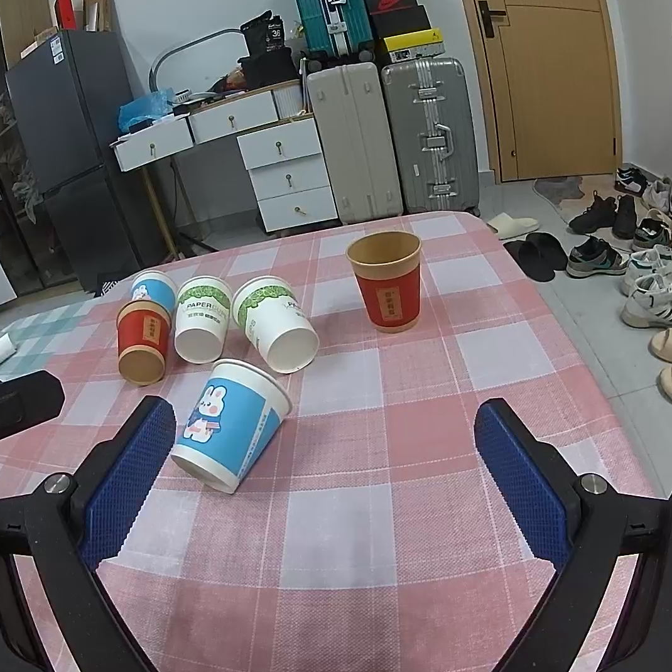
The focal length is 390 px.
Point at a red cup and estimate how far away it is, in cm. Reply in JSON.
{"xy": [395, 304], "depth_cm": 36.5}
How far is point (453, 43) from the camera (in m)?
1.67
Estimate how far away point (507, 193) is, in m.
1.90
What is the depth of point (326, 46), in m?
1.38
